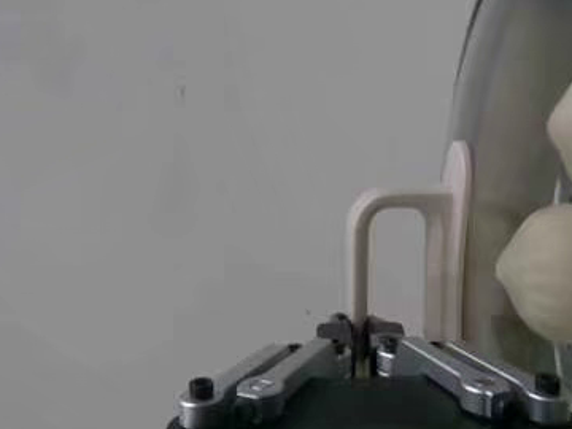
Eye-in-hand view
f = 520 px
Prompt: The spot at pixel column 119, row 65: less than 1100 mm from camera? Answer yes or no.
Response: Yes

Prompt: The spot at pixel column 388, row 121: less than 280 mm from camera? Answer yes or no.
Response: No

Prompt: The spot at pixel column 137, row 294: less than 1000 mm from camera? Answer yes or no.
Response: Yes

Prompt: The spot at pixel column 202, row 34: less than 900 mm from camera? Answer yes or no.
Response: Yes

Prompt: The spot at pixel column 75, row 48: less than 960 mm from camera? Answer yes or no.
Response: Yes

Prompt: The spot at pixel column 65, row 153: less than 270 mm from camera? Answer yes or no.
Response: No

